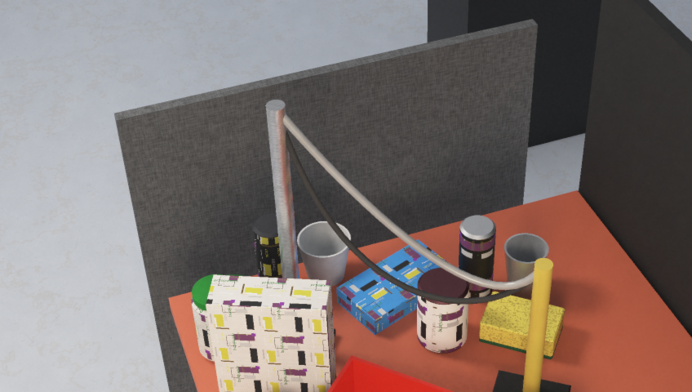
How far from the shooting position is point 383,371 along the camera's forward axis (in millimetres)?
1631

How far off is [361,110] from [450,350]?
1.575ft

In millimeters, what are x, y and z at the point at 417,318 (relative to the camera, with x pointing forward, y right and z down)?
(1742, 104, 177)

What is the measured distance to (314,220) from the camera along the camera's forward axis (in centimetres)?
214.0

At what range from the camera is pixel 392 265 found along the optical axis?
1843mm

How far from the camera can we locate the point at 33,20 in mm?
3909

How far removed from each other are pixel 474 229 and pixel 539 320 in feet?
0.76

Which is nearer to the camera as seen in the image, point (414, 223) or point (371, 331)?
point (371, 331)

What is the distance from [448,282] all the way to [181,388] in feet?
2.59

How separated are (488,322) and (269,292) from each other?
1.163ft

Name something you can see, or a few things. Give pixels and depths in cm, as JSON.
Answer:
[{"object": "can", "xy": [441, 317], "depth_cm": 169.3}, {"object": "cup", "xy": [323, 246], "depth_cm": 188.4}]

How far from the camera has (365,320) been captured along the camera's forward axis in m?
1.78

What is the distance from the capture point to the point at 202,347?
173.7 centimetres

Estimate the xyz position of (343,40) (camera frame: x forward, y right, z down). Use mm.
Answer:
(3759, -9, -488)

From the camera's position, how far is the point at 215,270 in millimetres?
2135

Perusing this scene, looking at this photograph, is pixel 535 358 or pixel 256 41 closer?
pixel 535 358

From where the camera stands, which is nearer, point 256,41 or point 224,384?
point 224,384

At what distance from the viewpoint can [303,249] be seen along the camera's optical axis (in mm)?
1816
